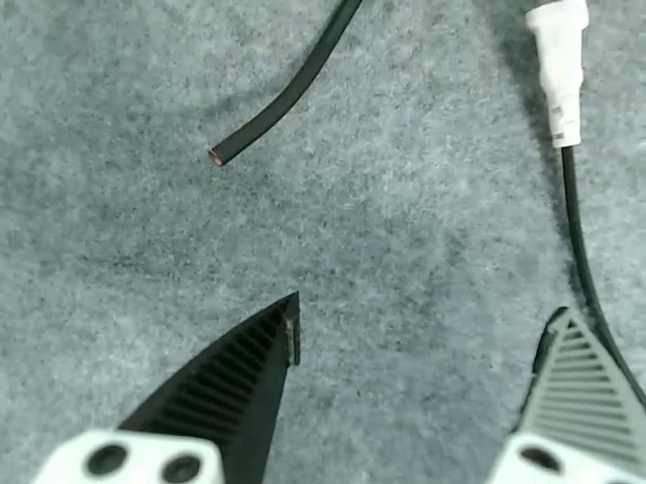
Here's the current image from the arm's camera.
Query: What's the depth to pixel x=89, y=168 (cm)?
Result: 14.4 cm
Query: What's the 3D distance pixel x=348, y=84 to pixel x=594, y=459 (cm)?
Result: 11.5 cm
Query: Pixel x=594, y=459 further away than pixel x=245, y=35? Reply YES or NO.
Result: NO
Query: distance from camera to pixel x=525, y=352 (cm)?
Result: 14.1 cm
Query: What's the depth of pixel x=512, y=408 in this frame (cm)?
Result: 14.1 cm
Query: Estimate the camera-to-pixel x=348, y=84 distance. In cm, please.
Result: 14.2 cm
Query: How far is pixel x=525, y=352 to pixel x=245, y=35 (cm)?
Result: 13.1 cm
